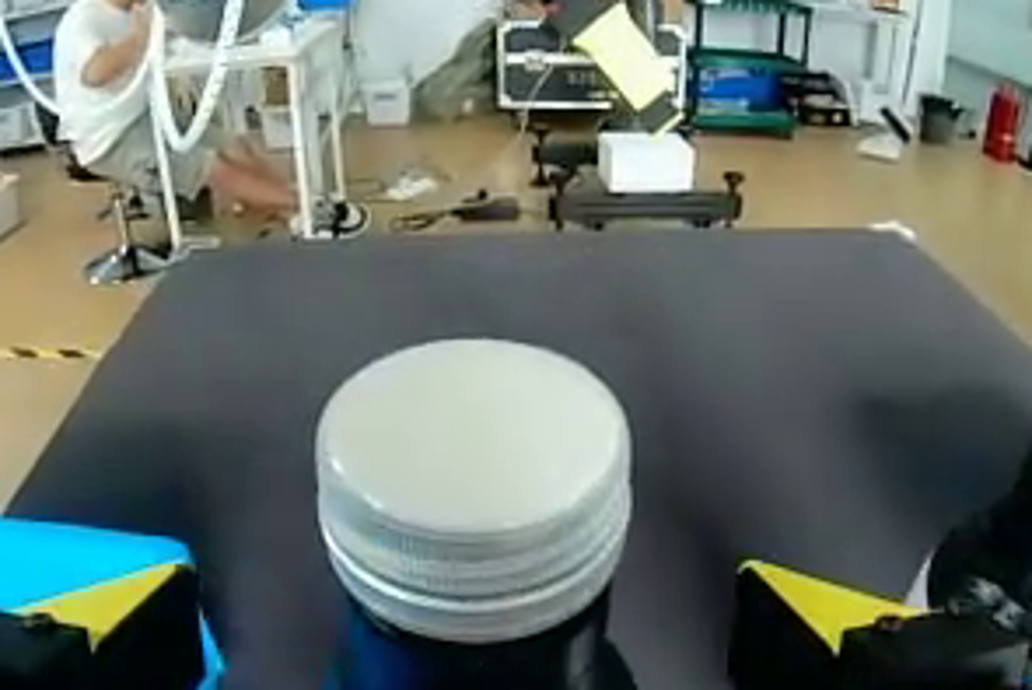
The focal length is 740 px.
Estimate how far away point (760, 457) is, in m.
0.380
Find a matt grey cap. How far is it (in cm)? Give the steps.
Location: (474, 460)
Endpoints: (320, 492), (627, 492)
Size in pixels = 627 - 320 = 307 px
Real size ≈ 3.6 cm
Distance from the camera = focal length * real size / size in pixels = 740 * 3.6 / 307 = 8.7 cm
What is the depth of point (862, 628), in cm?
7.3
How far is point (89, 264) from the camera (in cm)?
237.0
